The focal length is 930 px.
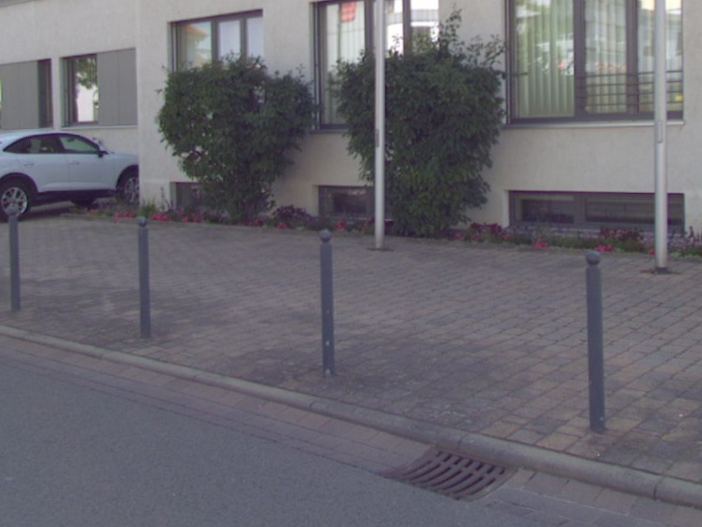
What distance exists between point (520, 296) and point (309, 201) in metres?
6.68

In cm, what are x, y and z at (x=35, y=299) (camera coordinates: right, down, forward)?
(-297, 33, 877)

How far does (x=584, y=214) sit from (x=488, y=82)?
2.14 meters

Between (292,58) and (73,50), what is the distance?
32.2 feet

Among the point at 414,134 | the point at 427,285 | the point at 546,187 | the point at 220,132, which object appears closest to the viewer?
the point at 427,285

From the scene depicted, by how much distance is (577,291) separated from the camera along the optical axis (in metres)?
8.46

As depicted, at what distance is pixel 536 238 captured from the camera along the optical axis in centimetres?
1107

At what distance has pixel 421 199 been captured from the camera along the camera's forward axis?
11.6 m

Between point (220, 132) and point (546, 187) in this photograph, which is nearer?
point (546, 187)

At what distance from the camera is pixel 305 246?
11.8m

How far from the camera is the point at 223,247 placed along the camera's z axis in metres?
12.1

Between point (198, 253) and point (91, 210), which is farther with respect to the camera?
point (91, 210)

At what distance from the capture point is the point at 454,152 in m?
11.1

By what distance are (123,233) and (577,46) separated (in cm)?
710

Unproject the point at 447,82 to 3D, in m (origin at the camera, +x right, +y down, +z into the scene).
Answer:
(1.13, -2.07, 10.85)

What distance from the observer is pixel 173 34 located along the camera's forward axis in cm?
1621

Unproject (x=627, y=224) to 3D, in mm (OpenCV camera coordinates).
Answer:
(3867, -551, 13182)

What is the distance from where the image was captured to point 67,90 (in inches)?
894

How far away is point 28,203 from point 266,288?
28.7ft

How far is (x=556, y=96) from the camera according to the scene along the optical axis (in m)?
12.6

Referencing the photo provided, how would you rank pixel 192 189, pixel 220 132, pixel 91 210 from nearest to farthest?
1. pixel 220 132
2. pixel 192 189
3. pixel 91 210

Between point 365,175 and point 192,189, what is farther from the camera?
point 192,189

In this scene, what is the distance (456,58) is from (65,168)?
8350 mm
